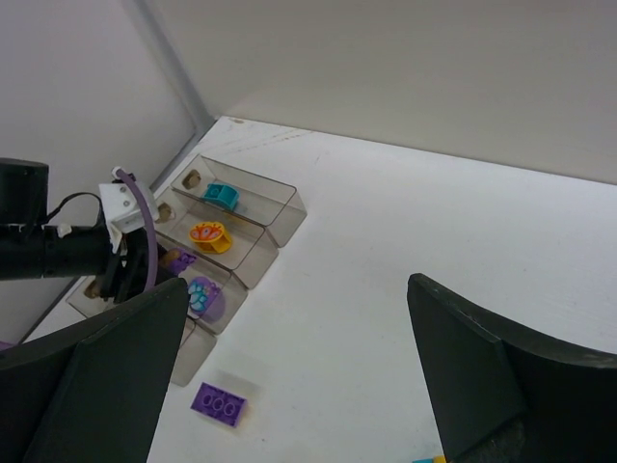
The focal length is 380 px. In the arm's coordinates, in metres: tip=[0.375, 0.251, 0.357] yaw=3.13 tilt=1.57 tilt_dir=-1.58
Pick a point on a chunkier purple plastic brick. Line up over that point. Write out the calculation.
Chunkier purple plastic brick: at (215, 402)
Where the gripper would land: (394, 447)
Error right in the image ≈ -0.192 m
Error up in the image ≈ 0.050 m
Image right, in the arm's axes = (cos(yaw), sin(yaw)) = (cos(3.13), sin(3.13)) = (-1.000, 0.012)
Image up, in the arm's axes = (-sin(yaw), cos(yaw)) = (-0.012, -1.000)
Move = error right × image right + error up × image up = -0.192 × (-1.000, 0.012) + 0.050 × (-0.012, -1.000) = (0.191, -0.052) m
Target = tip + move = (0.375, 0.251) + (0.191, -0.052) = (0.566, 0.199) m
Length of the move = √(0.191² + (-0.052)²) = 0.198 m
Lined up to begin with (within 0.02 m)? 0.198 ≥ 0.02, so no
